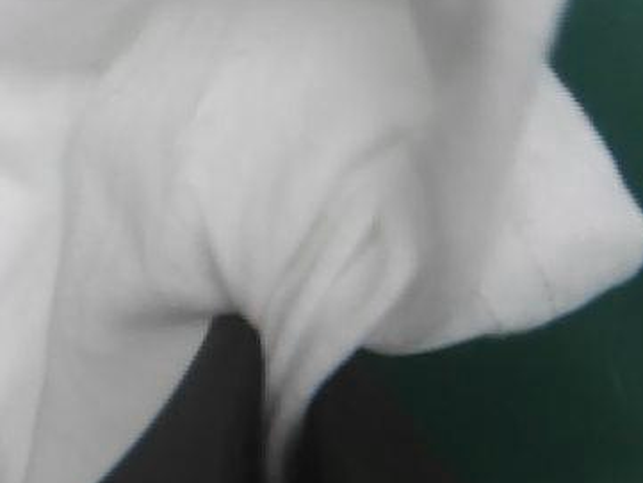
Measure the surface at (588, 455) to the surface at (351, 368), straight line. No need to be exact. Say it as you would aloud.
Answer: three inches
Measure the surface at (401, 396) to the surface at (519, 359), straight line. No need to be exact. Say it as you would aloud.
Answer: one inch
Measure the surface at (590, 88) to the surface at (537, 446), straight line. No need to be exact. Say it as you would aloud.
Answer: three inches
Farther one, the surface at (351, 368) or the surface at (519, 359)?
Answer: the surface at (519, 359)
